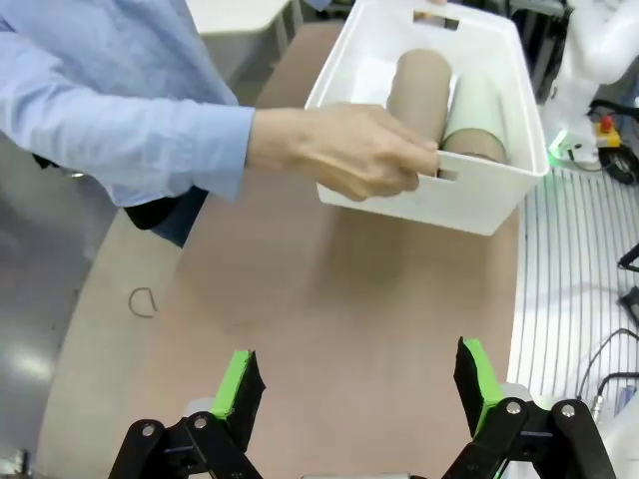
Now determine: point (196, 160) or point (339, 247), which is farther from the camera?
Seen from the camera, of point (196, 160) and point (339, 247) the further one is point (339, 247).
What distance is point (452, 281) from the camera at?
Point (452, 281) has a depth from the camera of 22.6 inches.
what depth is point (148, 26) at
Point (148, 26) has a depth from the camera of 18.3 inches.
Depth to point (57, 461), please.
Looking through the camera, point (57, 461) is about 48.9 inches away.
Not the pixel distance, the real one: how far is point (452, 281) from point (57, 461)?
Going straight from point (452, 281) to point (57, 461) covers 78.6 inches.
